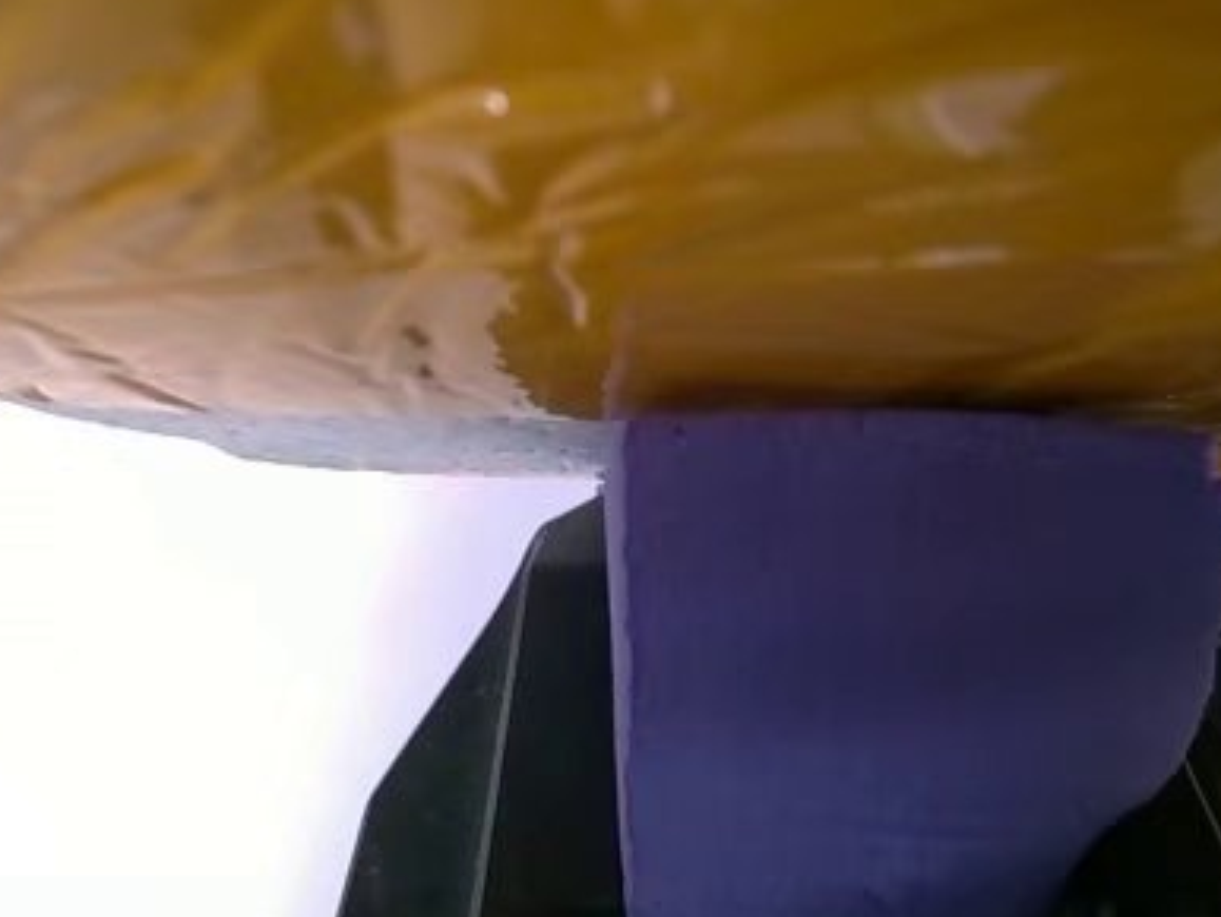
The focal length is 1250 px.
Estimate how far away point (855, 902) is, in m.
0.061
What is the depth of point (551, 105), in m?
0.043
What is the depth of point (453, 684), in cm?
6.9
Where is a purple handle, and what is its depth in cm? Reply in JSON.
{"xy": [906, 738], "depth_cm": 5.9}
